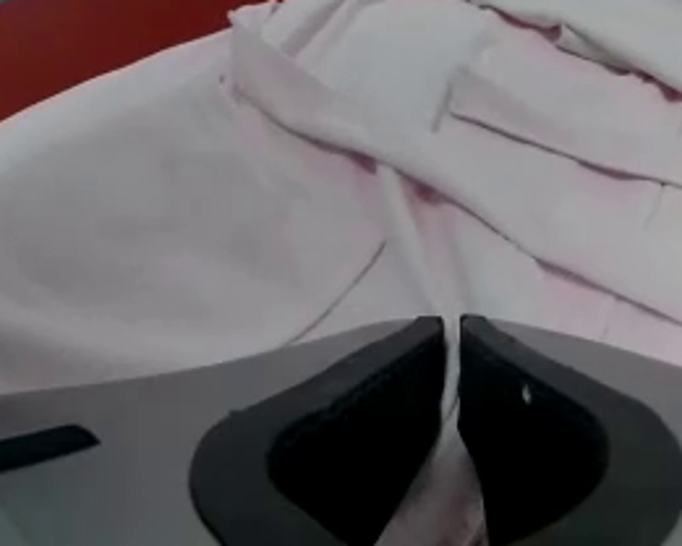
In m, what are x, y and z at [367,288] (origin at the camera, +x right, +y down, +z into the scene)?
(0.008, 0.005, 0.131)

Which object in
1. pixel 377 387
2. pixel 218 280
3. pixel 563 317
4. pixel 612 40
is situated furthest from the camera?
pixel 612 40

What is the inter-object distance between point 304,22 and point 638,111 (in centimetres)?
21.2

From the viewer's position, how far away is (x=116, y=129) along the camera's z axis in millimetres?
178

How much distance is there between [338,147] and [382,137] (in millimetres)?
20

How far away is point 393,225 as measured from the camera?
0.143m

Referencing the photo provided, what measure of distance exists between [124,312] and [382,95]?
14.6 cm

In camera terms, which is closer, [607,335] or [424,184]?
[607,335]

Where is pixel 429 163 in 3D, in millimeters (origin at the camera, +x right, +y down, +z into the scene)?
(35, -43, 153)

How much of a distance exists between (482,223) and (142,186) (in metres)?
0.133

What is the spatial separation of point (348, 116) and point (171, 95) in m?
0.097

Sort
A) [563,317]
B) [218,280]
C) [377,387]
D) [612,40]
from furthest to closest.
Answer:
1. [612,40]
2. [218,280]
3. [563,317]
4. [377,387]

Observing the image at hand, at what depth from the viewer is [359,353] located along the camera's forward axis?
101 mm

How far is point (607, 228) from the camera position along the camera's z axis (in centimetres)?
12.4

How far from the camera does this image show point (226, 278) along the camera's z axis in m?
0.137

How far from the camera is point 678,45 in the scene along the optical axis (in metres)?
0.175

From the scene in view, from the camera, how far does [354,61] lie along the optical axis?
0.206 m

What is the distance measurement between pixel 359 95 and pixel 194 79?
3.61 inches

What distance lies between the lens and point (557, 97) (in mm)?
169

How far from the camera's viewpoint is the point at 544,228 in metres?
0.130

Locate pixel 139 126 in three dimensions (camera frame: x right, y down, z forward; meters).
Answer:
(-0.098, -0.062, 0.177)

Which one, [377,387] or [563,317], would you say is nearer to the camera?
[377,387]

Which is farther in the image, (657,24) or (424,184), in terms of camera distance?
(657,24)
